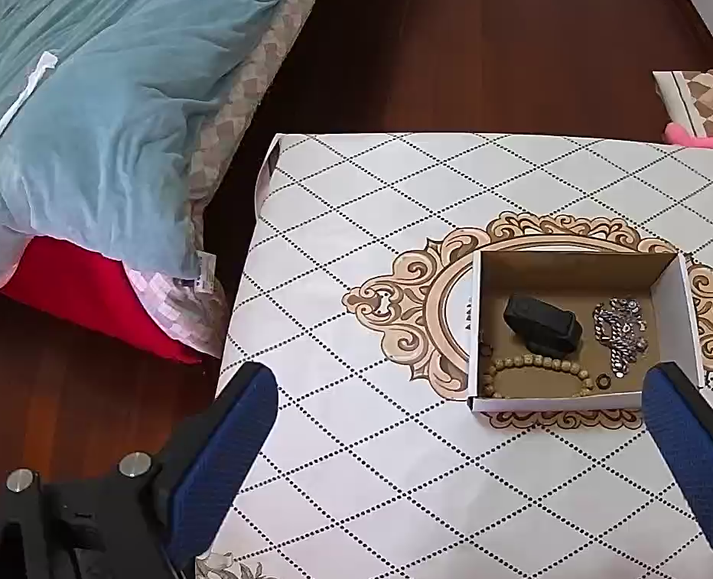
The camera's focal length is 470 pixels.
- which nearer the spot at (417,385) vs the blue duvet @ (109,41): the spot at (417,385)
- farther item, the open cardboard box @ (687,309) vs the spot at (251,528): the spot at (251,528)
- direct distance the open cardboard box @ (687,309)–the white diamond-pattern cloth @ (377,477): 29 centimeters
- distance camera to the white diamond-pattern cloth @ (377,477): 38 centimeters
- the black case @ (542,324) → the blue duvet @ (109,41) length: 58 centimeters
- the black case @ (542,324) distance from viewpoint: 35 centimeters
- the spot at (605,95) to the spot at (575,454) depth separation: 69 centimeters
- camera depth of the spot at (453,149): 50 centimeters
